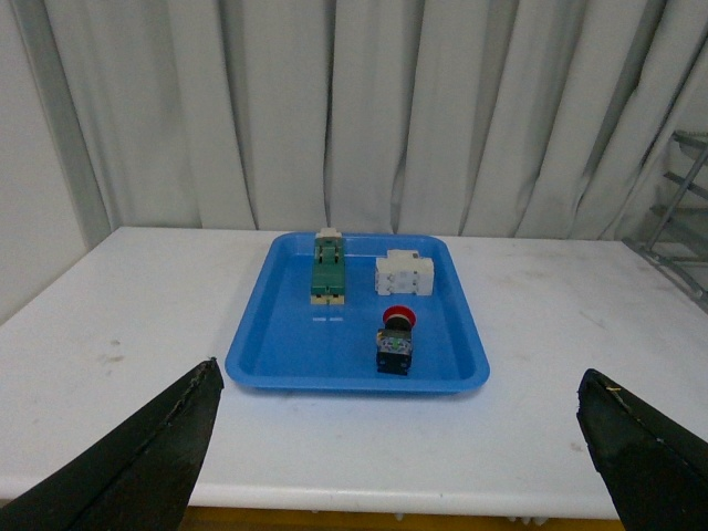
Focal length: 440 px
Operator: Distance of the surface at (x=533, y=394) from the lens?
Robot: The surface at (x=533, y=394) sits about 45.4cm away.
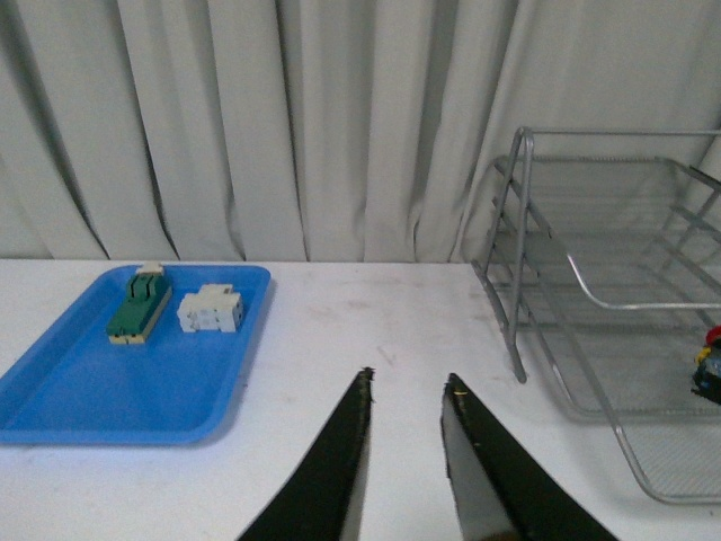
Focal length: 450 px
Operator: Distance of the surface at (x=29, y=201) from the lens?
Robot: The surface at (x=29, y=201) sits about 67.7cm away.
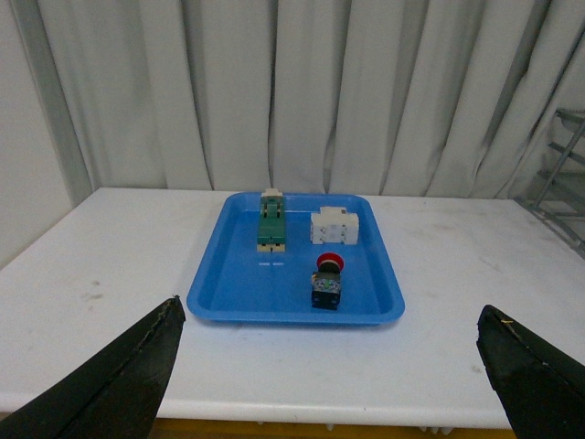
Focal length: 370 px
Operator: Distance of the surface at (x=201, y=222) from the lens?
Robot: The surface at (x=201, y=222) sits about 66.0cm away.
